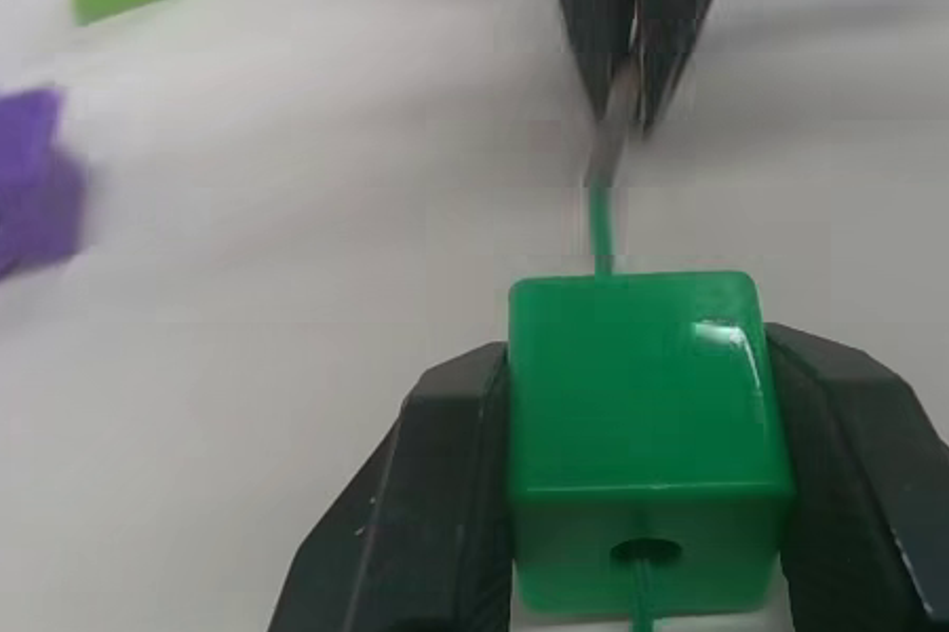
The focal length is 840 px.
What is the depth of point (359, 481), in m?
0.074
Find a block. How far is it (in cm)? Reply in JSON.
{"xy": [648, 447], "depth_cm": 8.0}
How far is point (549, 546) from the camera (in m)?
0.085
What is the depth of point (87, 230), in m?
0.166
